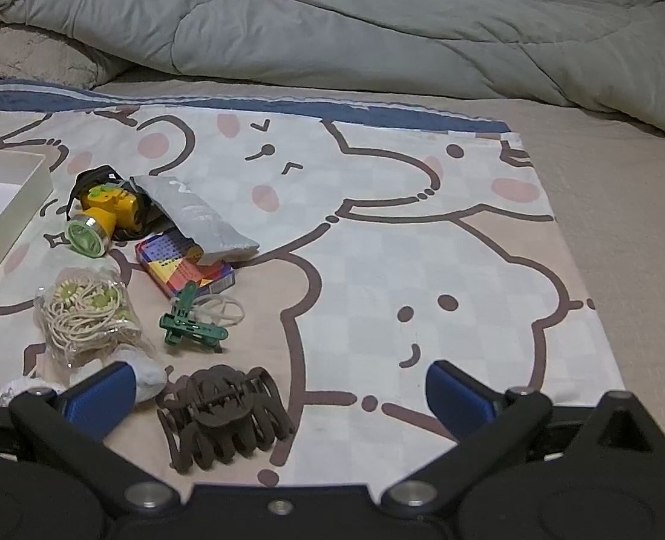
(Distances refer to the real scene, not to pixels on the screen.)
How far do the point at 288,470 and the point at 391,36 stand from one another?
0.669m

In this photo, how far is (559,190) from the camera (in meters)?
0.556

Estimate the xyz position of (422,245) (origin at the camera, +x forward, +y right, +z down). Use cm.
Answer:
(45.8, 9.2, -2.5)

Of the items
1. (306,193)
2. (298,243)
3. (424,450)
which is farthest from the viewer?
(306,193)

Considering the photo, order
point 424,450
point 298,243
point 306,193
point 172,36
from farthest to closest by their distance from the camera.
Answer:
point 172,36, point 306,193, point 298,243, point 424,450

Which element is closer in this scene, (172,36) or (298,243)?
(298,243)

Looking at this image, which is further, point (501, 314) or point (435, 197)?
point (435, 197)

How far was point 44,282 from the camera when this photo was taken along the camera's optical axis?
37.9 centimetres

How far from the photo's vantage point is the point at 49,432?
0.064 metres

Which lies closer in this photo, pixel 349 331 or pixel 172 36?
pixel 349 331

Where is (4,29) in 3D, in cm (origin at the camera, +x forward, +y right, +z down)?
(54.8, -56.0, -42.2)

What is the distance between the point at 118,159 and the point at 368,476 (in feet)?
1.535

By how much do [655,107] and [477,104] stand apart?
16.34 inches

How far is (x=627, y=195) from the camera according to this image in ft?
1.884

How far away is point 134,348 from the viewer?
0.331 m

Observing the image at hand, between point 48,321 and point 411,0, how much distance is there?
0.733 meters

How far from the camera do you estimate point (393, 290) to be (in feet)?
1.356

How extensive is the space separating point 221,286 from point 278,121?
0.868 feet

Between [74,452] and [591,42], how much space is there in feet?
3.130

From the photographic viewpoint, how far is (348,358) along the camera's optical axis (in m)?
0.359

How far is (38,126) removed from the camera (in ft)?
1.796

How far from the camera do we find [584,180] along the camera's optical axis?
0.584 meters

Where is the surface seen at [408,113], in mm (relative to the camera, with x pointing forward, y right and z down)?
(632, 115, -229)
